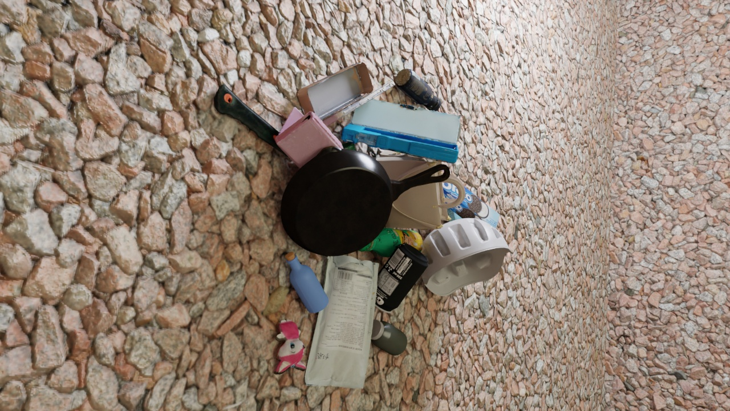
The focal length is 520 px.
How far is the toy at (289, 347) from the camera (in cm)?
98.5
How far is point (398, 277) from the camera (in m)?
1.132
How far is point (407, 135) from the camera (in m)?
1.115
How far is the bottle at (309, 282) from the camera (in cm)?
101.4
